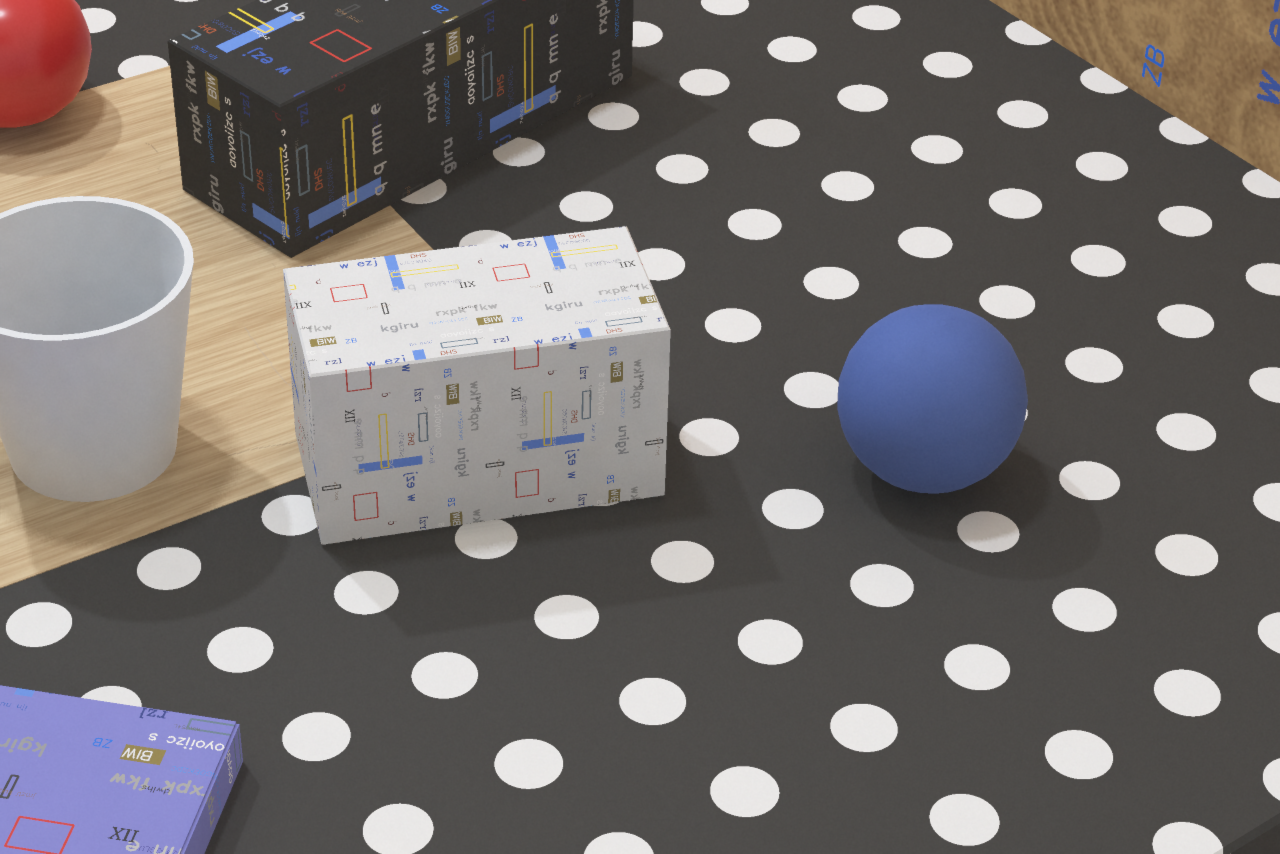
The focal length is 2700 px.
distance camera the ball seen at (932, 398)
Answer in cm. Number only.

91.9

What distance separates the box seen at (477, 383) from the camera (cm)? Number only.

90.6

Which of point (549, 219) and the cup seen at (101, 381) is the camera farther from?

point (549, 219)

